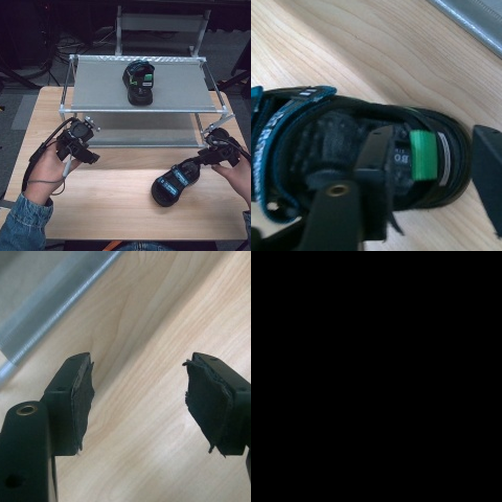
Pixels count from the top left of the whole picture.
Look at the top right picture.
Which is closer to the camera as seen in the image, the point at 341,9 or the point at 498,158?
the point at 498,158

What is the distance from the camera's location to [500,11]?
19.8 cm

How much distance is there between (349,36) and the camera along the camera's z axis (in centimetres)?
22.2

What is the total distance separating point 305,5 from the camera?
23.5cm

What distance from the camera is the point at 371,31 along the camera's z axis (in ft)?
0.718

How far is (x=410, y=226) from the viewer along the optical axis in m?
0.188

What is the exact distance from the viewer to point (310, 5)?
23.4cm

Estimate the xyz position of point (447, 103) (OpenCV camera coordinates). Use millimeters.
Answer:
(56, -18, 196)

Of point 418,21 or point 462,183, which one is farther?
point 418,21

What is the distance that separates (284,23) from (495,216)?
231 mm

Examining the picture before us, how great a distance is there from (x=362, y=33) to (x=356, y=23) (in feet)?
0.037

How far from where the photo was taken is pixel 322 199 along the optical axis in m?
0.067

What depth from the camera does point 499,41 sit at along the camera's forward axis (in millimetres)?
192

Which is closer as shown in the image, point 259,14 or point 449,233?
point 449,233

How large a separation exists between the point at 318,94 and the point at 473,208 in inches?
5.28

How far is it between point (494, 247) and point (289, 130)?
6.24 inches

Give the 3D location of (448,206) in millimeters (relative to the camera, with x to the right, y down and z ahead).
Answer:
(53, 60, 184)
